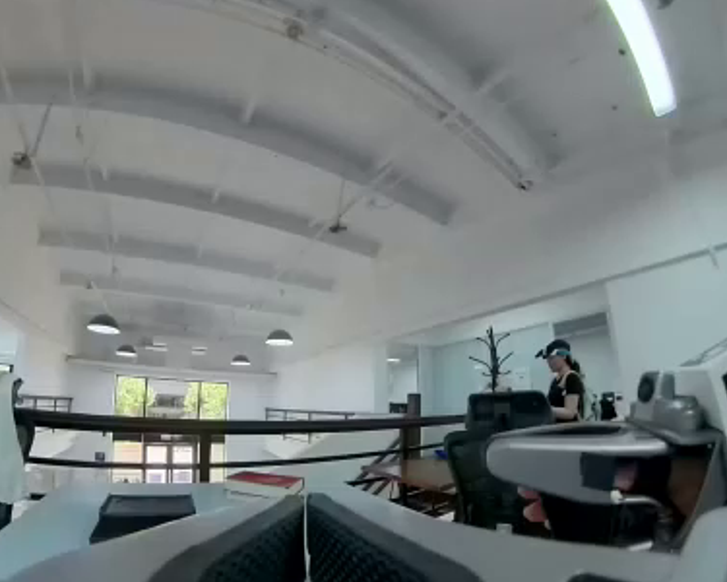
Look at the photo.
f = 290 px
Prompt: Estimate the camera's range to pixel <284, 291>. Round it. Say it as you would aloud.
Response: six hundred thirty-seven centimetres

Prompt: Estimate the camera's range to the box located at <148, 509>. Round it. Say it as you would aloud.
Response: forty-eight centimetres

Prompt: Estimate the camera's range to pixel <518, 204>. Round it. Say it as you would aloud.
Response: four hundred five centimetres

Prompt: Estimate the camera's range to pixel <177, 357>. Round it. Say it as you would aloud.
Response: five hundred seventy-three centimetres

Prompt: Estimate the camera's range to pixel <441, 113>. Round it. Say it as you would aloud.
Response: two hundred sixty-one centimetres

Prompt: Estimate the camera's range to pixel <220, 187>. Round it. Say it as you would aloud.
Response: three hundred sixty-six centimetres

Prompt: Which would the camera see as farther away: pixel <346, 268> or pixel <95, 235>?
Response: pixel <346, 268>

